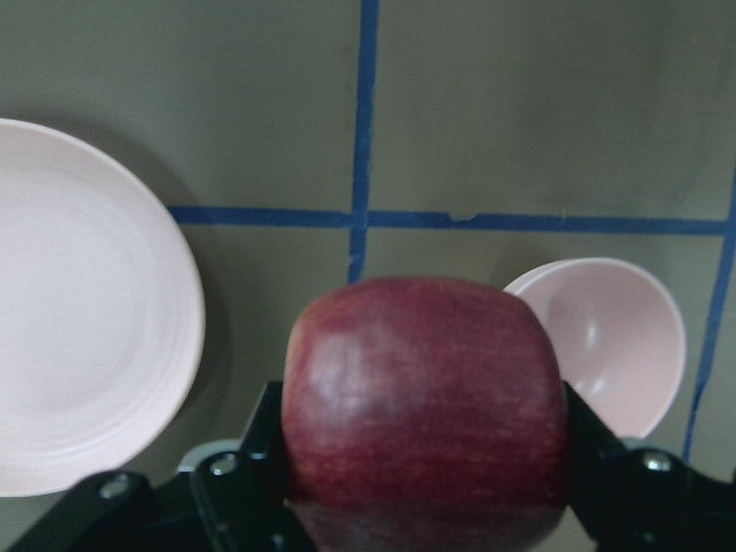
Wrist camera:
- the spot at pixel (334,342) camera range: 139 millimetres
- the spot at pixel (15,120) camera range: 279 millimetres
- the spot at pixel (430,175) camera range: 316 millimetres
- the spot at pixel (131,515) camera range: 96 millimetres
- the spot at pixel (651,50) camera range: 318 millimetres
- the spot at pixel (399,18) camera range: 295 millimetres
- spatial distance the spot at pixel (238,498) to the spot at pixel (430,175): 249 millimetres
